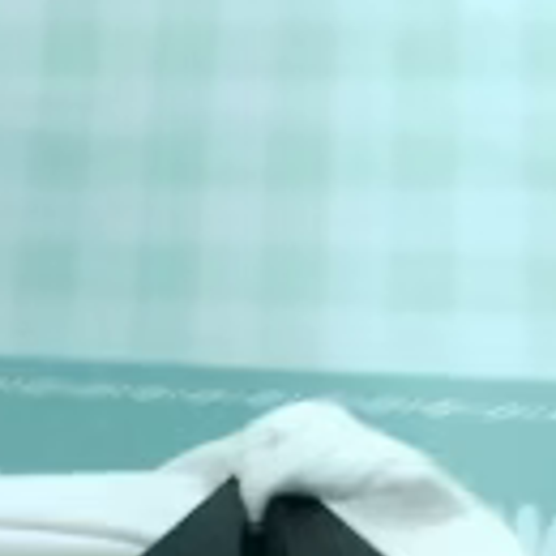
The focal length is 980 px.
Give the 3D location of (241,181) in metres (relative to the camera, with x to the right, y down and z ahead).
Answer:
(-0.024, -0.063, 0.640)

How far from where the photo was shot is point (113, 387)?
604 mm

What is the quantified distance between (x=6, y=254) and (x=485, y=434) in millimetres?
324

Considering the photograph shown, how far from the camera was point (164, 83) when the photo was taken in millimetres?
665

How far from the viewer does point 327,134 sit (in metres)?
0.648

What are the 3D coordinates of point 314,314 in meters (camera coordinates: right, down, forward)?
(0.022, 0.023, 0.607)

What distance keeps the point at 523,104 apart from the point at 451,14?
0.262 ft

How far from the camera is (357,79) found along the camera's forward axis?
65.8cm

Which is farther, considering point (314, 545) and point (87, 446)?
point (87, 446)

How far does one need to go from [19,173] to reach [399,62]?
265mm

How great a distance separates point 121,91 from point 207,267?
0.141 meters

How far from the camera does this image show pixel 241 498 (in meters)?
0.178

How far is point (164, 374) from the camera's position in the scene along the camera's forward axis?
0.603 meters

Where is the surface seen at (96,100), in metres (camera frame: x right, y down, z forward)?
(-0.123, -0.120, 0.665)

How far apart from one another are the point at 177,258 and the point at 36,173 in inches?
4.56

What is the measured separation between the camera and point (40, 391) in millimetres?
608

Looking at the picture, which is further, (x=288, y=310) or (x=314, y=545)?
(x=288, y=310)

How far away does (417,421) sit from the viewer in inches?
22.81

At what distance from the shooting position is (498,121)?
2.109 feet

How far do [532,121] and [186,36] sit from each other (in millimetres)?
239

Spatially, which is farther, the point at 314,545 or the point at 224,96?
the point at 224,96
